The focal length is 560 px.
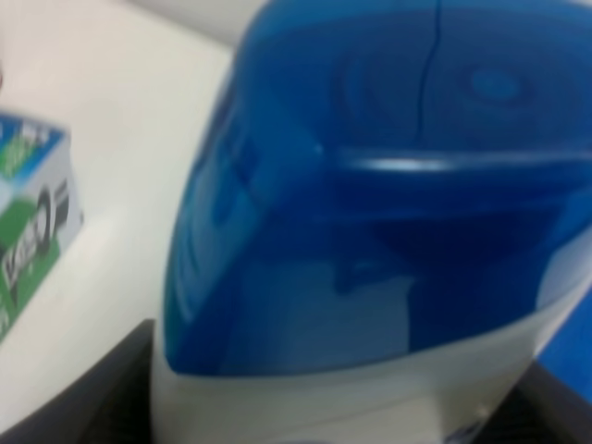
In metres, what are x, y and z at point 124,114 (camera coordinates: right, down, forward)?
(-0.103, -0.068, 0.342)

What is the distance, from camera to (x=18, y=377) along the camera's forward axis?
0.727 feet

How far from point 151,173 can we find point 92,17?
0.16 m

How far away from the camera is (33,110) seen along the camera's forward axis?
1.082 ft

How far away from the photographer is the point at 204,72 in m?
0.39

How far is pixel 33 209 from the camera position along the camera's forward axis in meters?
0.22

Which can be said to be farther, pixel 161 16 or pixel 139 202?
pixel 161 16

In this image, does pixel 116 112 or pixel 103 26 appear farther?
pixel 103 26

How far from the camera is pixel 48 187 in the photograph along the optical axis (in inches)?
9.02

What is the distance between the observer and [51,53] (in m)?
0.37

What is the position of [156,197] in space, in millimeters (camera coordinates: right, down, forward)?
(-74, -15, 301)

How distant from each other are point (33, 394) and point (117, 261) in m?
0.07

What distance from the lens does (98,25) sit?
0.40m

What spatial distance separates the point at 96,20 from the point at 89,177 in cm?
15.8

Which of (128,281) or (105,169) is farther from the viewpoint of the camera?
(105,169)

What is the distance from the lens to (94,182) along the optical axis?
0.986ft

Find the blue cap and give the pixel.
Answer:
[370,185]

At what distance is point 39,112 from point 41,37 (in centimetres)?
7.9
